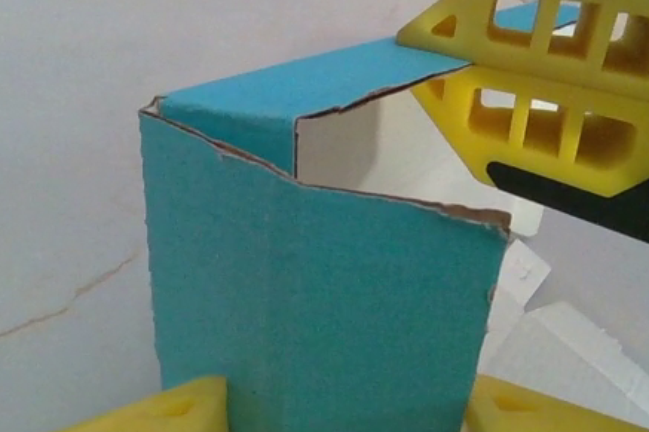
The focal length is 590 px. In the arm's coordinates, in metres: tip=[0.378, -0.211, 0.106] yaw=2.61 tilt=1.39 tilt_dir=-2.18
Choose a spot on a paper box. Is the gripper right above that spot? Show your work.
Paper box: pixel (333, 308)
Where the gripper would land: (343, 406)
Offset right in the image ≈ -0.012 m
Offset up in the image ≈ -0.002 m
Image right, in the arm's axes = (cos(yaw), sin(yaw)) = (cos(2.61), sin(2.61)) = (-0.862, 0.507)
Image up, in the arm's axes = (-sin(yaw), cos(yaw)) = (-0.507, -0.862)
Move = offset right × image right + offset up × image up = -0.012 × (-0.862, 0.507) + (-0.002) × (-0.507, -0.862) = (0.011, -0.004) m
Goal = tip + move = (0.378, -0.211) + (0.011, -0.004) = (0.389, -0.215) m
Length of the move = √(0.011² + (-0.004)²) = 0.012 m
Lined up (within 0.02 m)? 0.012 < 0.02, so yes
